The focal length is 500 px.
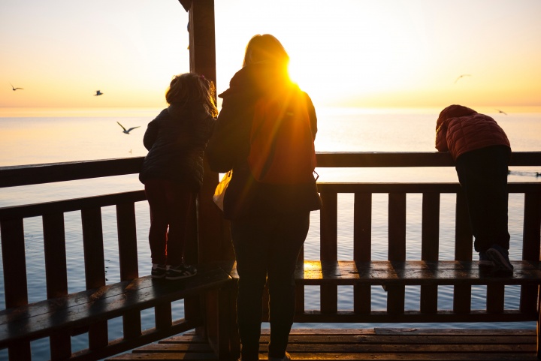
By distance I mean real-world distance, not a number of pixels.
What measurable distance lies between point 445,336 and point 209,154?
2.32m

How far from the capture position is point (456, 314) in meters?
3.52

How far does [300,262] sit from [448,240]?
11.6 meters

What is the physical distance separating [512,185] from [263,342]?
2.00 meters

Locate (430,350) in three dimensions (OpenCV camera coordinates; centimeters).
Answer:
(104, 112, 329)

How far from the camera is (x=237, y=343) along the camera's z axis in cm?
313

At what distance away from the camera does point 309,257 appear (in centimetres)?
1289

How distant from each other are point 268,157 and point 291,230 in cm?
38

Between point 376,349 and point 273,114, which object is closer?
point 273,114

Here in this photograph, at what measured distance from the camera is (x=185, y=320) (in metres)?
3.44

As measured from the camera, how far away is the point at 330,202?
11.3ft

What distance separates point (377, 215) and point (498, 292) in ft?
47.8

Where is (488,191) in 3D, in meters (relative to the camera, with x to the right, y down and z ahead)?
(1.33, 0.07, 3.07)

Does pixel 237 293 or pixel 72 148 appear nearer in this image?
pixel 237 293

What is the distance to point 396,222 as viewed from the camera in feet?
11.5

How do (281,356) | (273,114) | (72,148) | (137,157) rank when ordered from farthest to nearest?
(72,148)
(137,157)
(281,356)
(273,114)

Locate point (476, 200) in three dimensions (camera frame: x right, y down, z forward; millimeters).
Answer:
(1271, 121, 3109)

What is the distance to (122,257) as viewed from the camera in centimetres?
315

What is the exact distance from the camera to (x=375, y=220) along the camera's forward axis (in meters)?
16.8

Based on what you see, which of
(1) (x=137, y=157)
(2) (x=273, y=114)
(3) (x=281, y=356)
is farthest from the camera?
(1) (x=137, y=157)

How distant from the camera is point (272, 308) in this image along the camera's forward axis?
8.25 feet

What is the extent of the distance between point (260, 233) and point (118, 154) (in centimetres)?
4705
